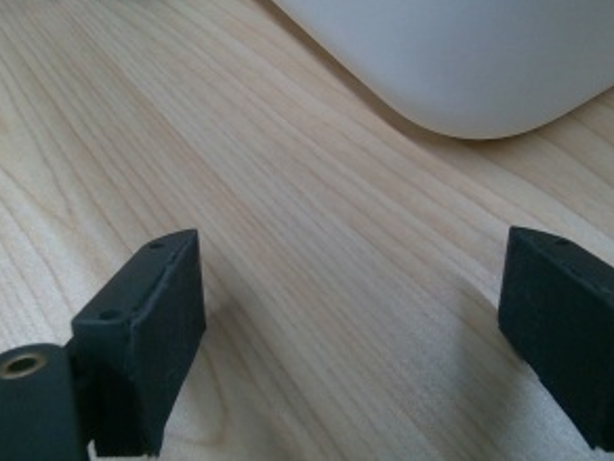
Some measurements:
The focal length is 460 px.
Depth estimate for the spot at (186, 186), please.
12.5 cm

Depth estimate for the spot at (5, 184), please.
12.6 cm

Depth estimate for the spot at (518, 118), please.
11.7 cm

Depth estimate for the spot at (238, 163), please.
12.9 cm

